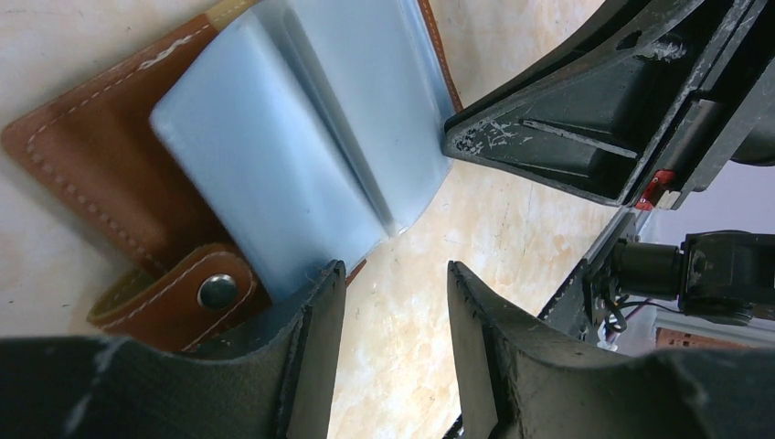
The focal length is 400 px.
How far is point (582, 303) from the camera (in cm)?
40.4
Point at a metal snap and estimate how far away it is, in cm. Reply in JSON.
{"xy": [217, 291], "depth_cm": 11.0}
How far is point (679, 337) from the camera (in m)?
0.741
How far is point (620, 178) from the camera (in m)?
0.167
